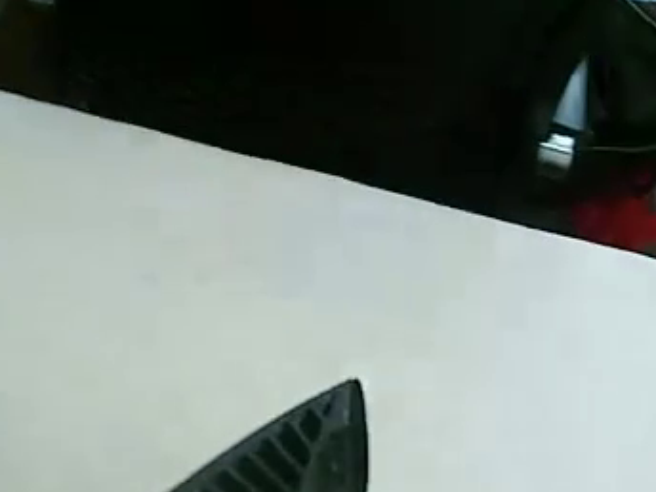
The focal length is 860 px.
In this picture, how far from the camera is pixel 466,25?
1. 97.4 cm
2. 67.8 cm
2
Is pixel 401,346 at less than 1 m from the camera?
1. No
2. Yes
2
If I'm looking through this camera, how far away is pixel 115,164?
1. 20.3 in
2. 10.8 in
1
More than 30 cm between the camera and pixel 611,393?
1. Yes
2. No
1
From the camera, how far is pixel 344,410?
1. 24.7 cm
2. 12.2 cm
2
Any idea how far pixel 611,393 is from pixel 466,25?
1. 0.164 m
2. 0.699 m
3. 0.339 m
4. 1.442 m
3
